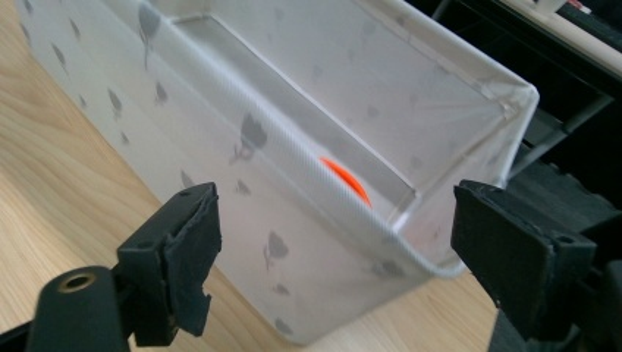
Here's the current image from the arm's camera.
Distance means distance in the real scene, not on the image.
direct distance the spot at (380,43)–the spot at (421,272) = 32 cm
the spot at (380,43) depth from viewpoint = 39 cm
the spot at (568,31) camera range = 88 cm
depth to the spot at (144,115) = 24 cm
